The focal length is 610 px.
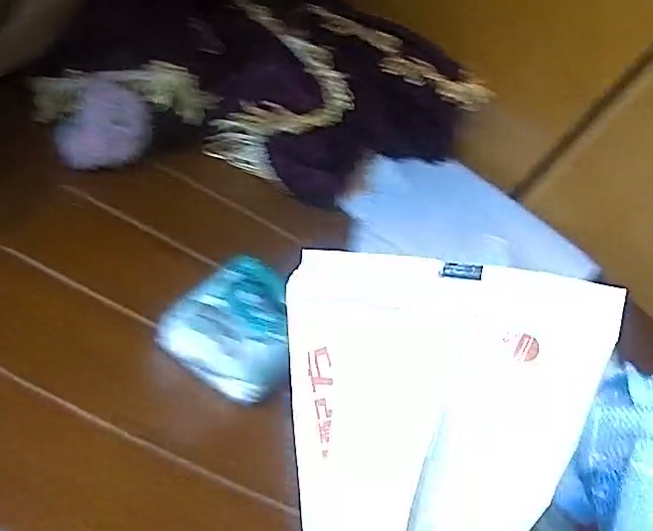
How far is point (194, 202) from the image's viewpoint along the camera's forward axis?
0.377 m

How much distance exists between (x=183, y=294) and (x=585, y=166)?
19.80 inches

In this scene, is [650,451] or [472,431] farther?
[650,451]

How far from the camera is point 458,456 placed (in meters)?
0.101

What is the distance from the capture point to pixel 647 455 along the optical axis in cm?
13.7

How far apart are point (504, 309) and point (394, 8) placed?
560 mm

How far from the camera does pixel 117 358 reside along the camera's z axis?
268 mm

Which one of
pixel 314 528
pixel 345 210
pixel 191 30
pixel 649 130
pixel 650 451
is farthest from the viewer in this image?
pixel 649 130

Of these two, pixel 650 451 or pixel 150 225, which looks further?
pixel 150 225

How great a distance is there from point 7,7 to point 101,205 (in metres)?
0.147

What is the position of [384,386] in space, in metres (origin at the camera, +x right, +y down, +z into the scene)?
(0.010, 0.022, 0.108)

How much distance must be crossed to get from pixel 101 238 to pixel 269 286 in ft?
0.313

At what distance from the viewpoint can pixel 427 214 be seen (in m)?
0.528

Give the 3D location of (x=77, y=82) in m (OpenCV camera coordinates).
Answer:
(-0.153, -0.120, 0.348)

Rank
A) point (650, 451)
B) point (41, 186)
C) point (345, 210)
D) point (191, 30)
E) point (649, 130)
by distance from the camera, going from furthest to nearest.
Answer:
point (649, 130), point (345, 210), point (191, 30), point (41, 186), point (650, 451)

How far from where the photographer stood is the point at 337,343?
4.50 inches

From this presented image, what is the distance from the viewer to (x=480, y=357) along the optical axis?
0.107 meters

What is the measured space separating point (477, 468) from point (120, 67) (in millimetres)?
337

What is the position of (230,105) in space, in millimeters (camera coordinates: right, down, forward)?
(-68, -113, 416)

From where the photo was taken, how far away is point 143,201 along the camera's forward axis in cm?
35.3

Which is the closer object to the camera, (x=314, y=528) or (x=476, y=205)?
(x=314, y=528)

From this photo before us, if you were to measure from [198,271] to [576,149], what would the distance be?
1.555 feet

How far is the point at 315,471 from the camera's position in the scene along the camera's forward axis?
0.104m
